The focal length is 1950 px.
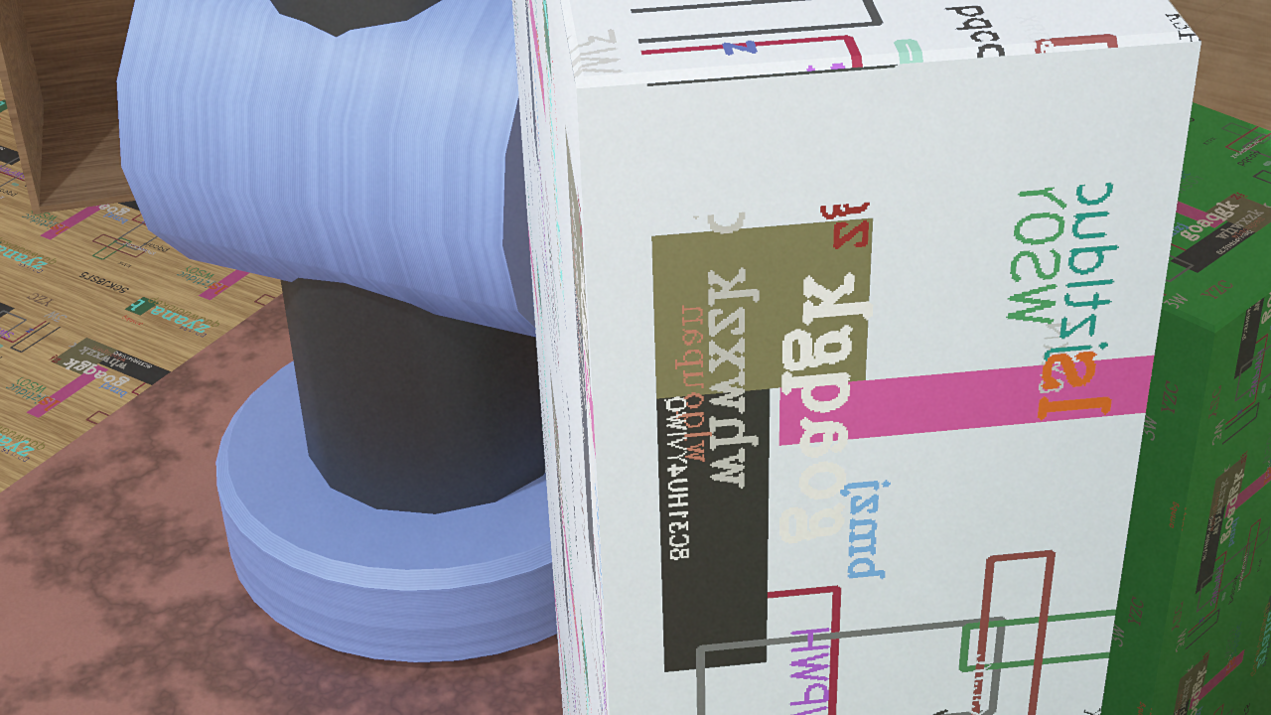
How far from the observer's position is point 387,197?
0.477 metres

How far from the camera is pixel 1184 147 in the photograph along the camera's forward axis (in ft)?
0.631

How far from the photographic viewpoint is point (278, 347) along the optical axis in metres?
0.689

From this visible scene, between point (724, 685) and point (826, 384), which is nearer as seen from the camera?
point (826, 384)

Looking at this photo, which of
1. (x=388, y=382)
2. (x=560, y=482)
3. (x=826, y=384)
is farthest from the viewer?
(x=388, y=382)

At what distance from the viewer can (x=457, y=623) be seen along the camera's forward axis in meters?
0.543

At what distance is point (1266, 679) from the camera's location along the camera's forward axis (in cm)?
42.7

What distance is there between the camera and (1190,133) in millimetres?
388

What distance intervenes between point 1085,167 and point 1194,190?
0.619 feet

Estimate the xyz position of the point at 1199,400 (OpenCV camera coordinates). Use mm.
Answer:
(99, 8, 342)

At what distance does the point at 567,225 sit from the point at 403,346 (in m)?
0.300

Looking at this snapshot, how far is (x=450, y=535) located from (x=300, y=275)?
0.280 ft

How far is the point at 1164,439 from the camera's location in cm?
35.1

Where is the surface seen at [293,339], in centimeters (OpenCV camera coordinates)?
(-9.7, -0.5, 55.1)

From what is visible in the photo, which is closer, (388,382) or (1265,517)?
(1265,517)

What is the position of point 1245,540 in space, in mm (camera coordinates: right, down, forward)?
(120, 36, 383)

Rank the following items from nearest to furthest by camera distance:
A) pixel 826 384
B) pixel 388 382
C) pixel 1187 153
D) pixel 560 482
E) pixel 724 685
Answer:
pixel 826 384 → pixel 724 685 → pixel 560 482 → pixel 1187 153 → pixel 388 382

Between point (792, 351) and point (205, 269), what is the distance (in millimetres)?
1874

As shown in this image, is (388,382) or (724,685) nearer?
(724,685)

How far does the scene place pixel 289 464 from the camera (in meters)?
0.576

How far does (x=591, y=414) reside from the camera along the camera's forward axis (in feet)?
0.683

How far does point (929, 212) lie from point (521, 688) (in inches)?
14.72

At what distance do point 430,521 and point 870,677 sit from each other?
334 millimetres
